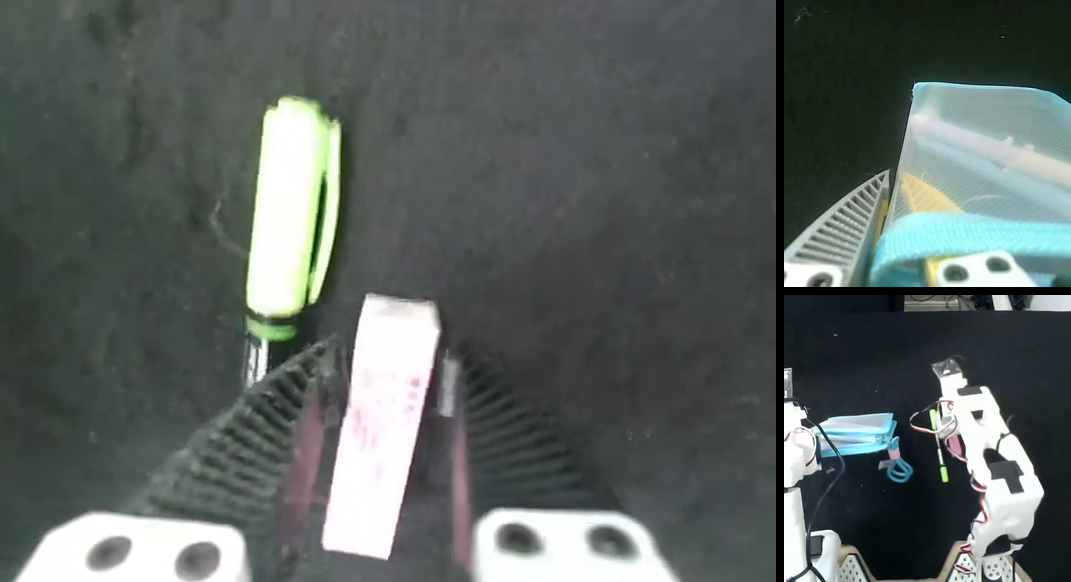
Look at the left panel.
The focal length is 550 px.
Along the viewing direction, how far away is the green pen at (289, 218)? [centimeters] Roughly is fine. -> 11 cm.
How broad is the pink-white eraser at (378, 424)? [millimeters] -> 17 mm.
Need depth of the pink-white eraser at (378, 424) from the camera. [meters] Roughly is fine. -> 0.12 m.
